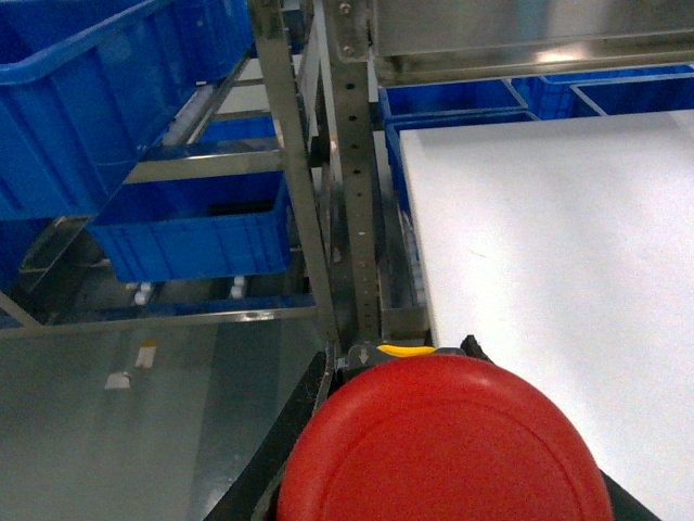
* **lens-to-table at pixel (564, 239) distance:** 41.7 cm
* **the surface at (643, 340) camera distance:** 34.6 cm
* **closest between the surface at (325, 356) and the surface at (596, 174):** the surface at (325, 356)
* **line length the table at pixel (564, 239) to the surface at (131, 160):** 55.6 cm
